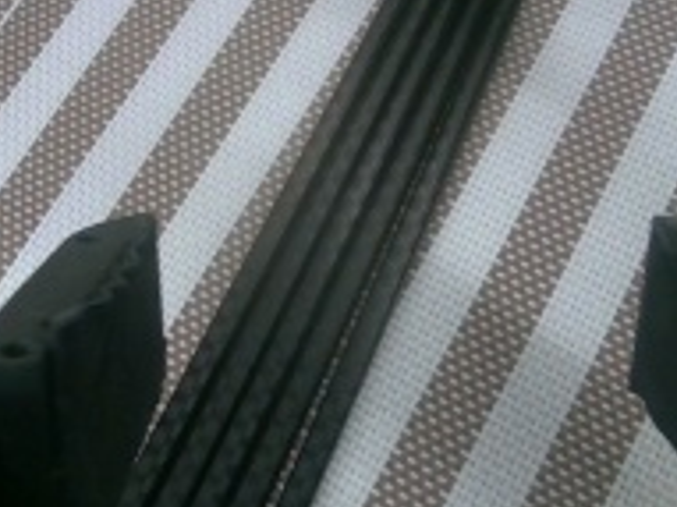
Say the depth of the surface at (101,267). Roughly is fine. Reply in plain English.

That's 83 mm.

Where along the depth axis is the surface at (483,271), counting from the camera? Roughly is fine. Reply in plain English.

Maybe 142 mm.

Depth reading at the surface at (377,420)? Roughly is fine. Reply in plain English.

Around 137 mm.

